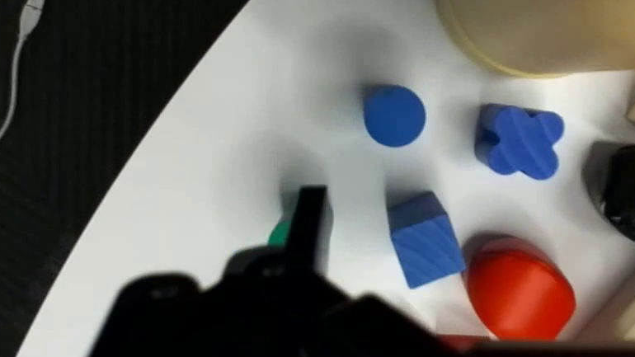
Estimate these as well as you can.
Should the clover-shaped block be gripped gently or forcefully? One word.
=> Gently
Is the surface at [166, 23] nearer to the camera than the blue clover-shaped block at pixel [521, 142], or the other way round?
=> the blue clover-shaped block at pixel [521, 142]
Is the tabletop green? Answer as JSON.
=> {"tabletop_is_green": false, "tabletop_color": "white"}
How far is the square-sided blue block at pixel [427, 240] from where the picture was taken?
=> roughly 28.9 centimeters
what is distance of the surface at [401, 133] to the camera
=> roughly 28.0 centimeters
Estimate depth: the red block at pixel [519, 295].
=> roughly 30.4 centimeters
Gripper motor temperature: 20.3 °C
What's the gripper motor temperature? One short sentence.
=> The gripper motor is at 20.3 °C.
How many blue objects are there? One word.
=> Three
